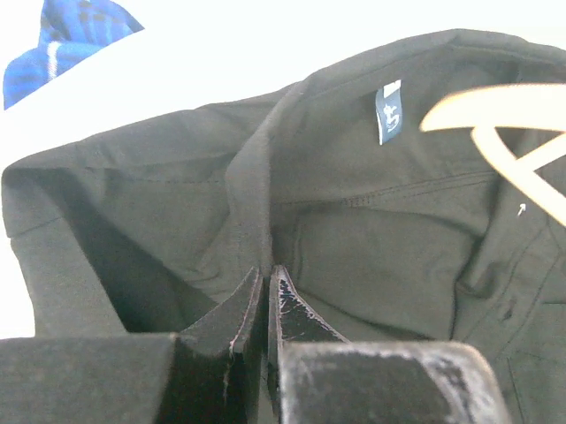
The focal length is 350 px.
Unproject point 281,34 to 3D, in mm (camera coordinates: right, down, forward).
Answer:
(-3, -100, 189)

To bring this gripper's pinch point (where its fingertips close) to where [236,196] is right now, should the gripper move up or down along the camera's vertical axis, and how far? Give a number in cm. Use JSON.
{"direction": "up", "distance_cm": 3.4}

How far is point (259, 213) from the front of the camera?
158 mm

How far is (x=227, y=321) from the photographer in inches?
3.37

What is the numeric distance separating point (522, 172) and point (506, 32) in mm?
111

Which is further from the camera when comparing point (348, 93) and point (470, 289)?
point (470, 289)

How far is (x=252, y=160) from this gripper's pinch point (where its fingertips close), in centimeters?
5.2

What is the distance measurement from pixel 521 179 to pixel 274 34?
0.17 meters

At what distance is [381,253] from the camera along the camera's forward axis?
214 millimetres

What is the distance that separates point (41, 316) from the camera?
166 millimetres

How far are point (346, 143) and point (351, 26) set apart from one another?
0.215 ft

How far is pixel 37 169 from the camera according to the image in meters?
0.18

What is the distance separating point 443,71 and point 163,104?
0.16 metres

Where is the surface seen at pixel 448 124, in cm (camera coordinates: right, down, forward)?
(9.5, -5.3, 20.2)

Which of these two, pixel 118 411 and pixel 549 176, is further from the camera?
pixel 549 176

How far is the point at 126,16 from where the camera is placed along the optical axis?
229 mm

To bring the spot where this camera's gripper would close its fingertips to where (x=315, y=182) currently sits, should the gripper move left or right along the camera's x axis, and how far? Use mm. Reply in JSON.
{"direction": "right", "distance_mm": 24}

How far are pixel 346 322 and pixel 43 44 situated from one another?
258 millimetres

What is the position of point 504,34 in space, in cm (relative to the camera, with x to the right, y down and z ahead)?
(12.1, -10.0, 18.9)

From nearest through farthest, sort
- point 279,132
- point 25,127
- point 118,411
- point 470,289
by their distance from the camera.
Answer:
point 118,411 < point 279,132 < point 25,127 < point 470,289

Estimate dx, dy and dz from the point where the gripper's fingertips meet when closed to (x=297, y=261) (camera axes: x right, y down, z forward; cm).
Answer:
(1.4, 0.3, 5.9)

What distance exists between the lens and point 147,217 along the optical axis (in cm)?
19.7

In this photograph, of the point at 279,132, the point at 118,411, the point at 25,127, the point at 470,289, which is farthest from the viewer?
the point at 470,289

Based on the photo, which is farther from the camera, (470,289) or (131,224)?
(470,289)

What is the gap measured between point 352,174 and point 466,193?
0.250ft

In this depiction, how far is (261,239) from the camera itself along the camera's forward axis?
0.16m

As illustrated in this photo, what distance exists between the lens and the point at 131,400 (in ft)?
0.10
